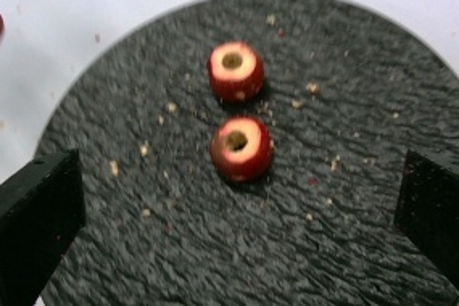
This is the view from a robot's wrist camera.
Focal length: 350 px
> I'm wondering whether the round red fruit slice at (234, 62) is less wide than 0.48 inches. True or false?
false
